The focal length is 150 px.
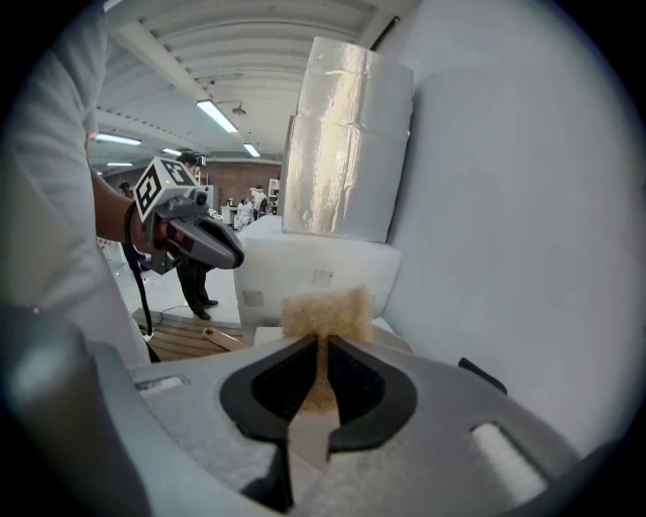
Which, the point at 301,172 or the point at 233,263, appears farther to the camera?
the point at 301,172

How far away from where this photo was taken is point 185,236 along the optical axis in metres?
0.154

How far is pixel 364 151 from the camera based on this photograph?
390 millimetres

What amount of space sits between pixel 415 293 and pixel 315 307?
41.3 centimetres

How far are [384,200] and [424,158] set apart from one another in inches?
7.55

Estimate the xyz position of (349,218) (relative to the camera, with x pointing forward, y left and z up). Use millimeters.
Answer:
(464, -81, 122)

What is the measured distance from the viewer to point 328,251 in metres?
0.418

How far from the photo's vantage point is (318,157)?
0.380 metres

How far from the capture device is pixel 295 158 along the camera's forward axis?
372 millimetres

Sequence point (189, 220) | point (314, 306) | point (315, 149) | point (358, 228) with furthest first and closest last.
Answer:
point (358, 228), point (315, 149), point (189, 220), point (314, 306)

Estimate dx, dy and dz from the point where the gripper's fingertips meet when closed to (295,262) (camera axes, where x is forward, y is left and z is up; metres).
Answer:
(0.302, 0.071, 0.041)

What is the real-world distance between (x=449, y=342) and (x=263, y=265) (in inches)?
20.29

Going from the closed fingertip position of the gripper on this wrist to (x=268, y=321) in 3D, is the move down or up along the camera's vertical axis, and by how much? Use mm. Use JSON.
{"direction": "down", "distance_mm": 158}

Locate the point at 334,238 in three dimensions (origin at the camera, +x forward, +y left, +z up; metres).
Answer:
(0.473, -0.033, 0.059)

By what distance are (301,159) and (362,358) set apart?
0.454 metres

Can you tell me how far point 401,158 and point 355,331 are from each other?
53.2 cm

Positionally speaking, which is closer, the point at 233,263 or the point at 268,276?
the point at 233,263

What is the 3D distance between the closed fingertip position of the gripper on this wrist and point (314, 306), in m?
0.018

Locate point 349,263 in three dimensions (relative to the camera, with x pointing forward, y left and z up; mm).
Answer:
(441, -76, -16)

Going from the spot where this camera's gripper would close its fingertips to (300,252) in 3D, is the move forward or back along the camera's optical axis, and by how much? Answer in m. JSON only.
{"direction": "forward", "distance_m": 0.297}

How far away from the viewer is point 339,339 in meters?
0.100

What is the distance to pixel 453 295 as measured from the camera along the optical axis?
294 millimetres

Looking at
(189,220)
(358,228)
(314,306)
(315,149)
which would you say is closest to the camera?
(314,306)

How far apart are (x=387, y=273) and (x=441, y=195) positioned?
0.285m

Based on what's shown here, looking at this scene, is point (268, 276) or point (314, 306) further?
point (268, 276)

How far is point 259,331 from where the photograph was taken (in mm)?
383

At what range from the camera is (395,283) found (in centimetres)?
49.8
